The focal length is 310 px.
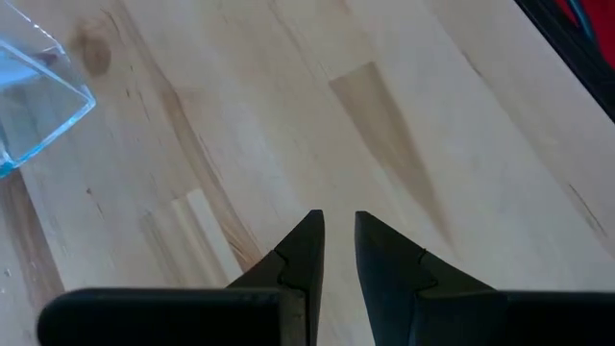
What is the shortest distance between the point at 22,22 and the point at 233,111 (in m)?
0.152

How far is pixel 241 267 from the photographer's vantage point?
16.6 cm

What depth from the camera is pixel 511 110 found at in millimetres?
183

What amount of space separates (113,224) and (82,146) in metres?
0.052

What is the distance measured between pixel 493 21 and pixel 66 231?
28.4cm

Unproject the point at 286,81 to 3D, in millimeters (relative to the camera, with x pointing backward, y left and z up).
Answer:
(-189, 14, 57)

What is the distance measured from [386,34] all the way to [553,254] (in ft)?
0.516

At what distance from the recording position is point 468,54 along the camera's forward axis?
191 millimetres

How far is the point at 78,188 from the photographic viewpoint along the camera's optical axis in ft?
0.578

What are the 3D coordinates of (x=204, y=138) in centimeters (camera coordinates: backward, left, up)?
(-18.1, 6.2, 2.1)

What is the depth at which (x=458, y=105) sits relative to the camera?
0.184 meters

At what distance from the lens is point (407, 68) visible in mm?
190

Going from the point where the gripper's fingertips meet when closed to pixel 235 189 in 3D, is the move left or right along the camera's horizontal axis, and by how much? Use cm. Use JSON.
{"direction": "left", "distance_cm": 5.1}

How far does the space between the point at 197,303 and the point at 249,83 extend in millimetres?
171

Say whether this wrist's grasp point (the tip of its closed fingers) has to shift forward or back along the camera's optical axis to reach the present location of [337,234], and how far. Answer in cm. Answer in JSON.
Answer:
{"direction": "forward", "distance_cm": 5.9}

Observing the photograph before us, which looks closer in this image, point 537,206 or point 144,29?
point 537,206

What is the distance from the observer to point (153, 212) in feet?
0.566

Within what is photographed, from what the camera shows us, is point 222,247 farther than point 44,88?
No

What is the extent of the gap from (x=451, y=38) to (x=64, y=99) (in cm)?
24.1

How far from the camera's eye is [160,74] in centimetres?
19.1

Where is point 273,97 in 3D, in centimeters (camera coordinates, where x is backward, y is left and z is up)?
(-18.7, 2.2, 4.7)

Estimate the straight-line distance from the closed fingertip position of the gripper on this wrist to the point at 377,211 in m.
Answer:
0.067

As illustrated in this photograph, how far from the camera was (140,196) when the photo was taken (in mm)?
175

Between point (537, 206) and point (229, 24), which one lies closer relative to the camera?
point (537, 206)

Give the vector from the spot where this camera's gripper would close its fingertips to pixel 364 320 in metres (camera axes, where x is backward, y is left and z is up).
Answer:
(-0.049, -0.018, -0.055)
